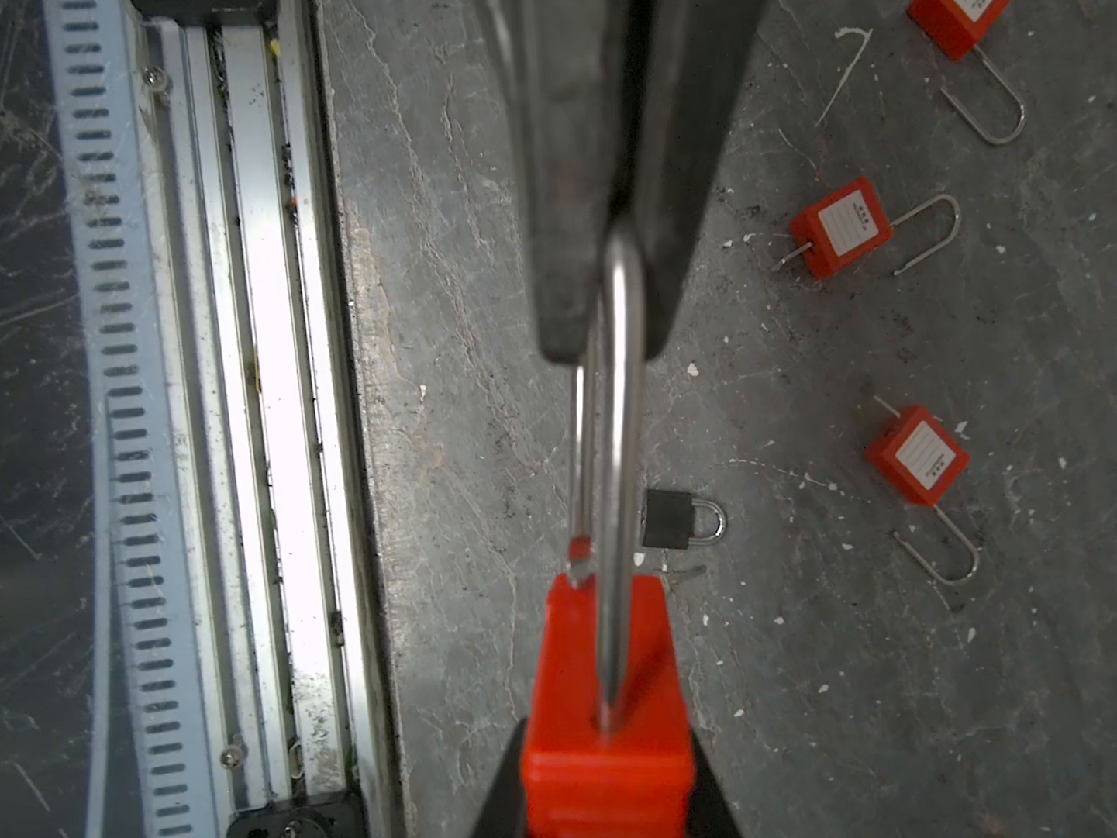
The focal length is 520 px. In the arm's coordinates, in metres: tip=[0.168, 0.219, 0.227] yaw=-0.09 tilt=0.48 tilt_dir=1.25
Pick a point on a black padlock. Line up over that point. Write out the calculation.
Black padlock: pixel (668, 532)
Going straight down, the gripper lands at: (597, 745)
Offset right in the image ≈ 0.067 m
Offset up in the image ≈ 0.003 m
Image right, in the arm's axes = (cos(yaw), sin(yaw)) = (cos(-0.09), sin(-0.09)) = (0.996, -0.090)
Image up, in the arm's axes = (-sin(yaw), cos(yaw)) = (0.090, 0.996)
Move = offset right × image right + offset up × image up = 0.067 × (0.996, -0.090) + 0.003 × (0.090, 0.996) = (0.067, -0.003) m
Goal = tip + move = (0.168, 0.219) + (0.067, -0.003) = (0.235, 0.216) m
Length of the move = √(0.067² + (-0.003)²) = 0.067 m
Lined up to begin with (within 0.02 m)? 0.067 ≥ 0.02, so no
